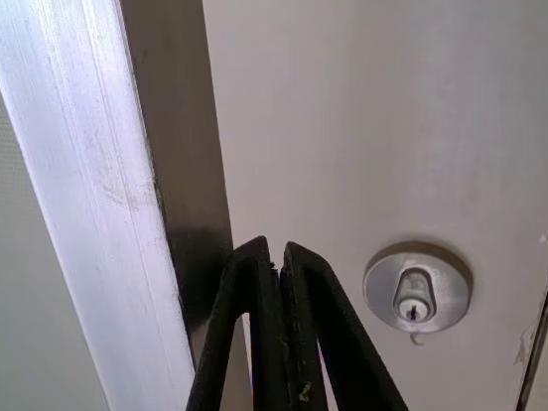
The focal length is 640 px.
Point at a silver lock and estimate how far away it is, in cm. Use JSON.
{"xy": [415, 274], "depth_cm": 29.0}
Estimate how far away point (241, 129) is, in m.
0.28
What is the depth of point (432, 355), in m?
0.32
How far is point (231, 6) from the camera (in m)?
0.25
